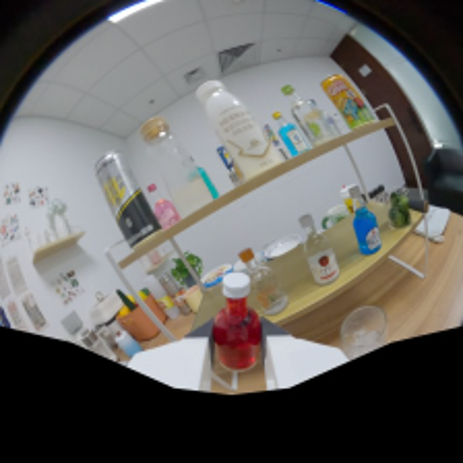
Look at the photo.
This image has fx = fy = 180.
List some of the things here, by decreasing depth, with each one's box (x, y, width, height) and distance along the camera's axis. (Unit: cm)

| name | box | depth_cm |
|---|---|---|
| terracotta pot | [116, 296, 51, 45] | 58.8 |
| pink bottle | [149, 184, 33, 45] | 31.9 |
| blue liquid bottle | [273, 112, 37, 45] | 27.2 |
| two-tier wooden rack | [105, 105, 323, 236] | 22.4 |
| clear glass bottle | [238, 248, 49, 68] | 21.5 |
| clear glass bottle | [300, 215, 39, 70] | 20.6 |
| black beverage can | [95, 151, 66, 95] | 20.3 |
| clear glass bottle | [141, 116, 72, 101] | 19.8 |
| blue liquid bottle | [349, 186, 33, 68] | 19.6 |
| white plastic bottle | [196, 81, 89, 101] | 17.8 |
| clear glass bottle | [281, 85, 52, 62] | 17.0 |

